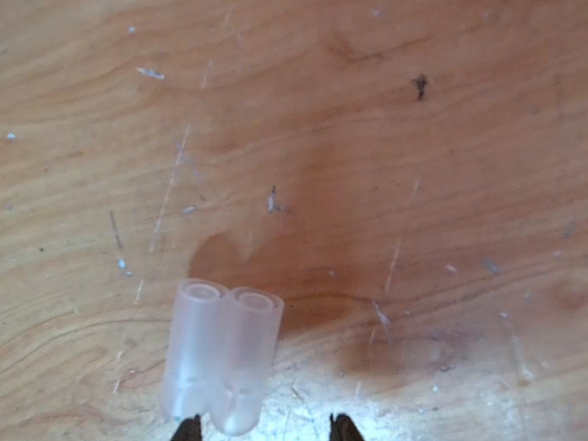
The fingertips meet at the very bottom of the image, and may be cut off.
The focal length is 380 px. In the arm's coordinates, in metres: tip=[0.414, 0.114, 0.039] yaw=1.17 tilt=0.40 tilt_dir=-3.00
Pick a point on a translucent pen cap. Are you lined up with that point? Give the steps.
Translucent pen cap: at (228, 391)
Where the gripper would land: (276, 388)
Offset right in the picture: about -0.012 m
Offset up in the picture: about 0.003 m
Picture right, in the arm's axes = (cos(yaw), sin(yaw)) = (cos(1.17), sin(1.17)) = (0.390, 0.921)
Picture up, in the arm's axes = (-sin(yaw), cos(yaw)) = (-0.921, 0.390)
Move = offset right * picture right + offset up * picture up = -0.012 * (0.390, 0.921) + 0.003 * (-0.921, 0.390) = (-0.007, -0.010) m
Goal = tip + move = (0.414, 0.114) + (-0.007, -0.010) = (0.407, 0.104) m
Length of the move = sqrt((-0.007)^2 + (-0.010)^2) = 0.012 m
Lined up (within 0.02 m)? 0.012 < 0.02, so yes
